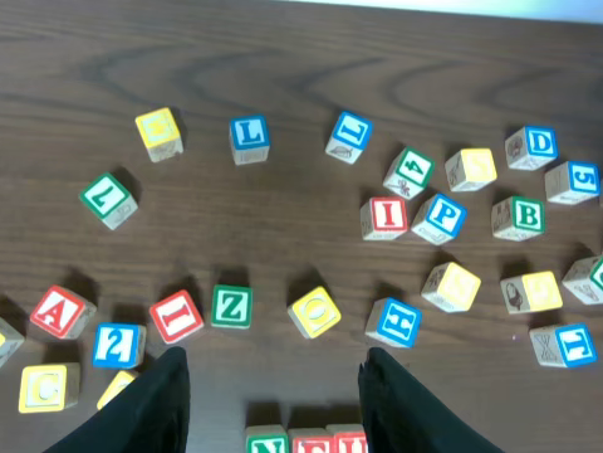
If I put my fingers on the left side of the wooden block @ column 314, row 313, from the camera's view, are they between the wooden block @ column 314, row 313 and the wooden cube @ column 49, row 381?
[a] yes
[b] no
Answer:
[a] yes
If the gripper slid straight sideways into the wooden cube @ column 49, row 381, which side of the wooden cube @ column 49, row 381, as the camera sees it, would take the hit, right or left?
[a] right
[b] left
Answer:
[a] right
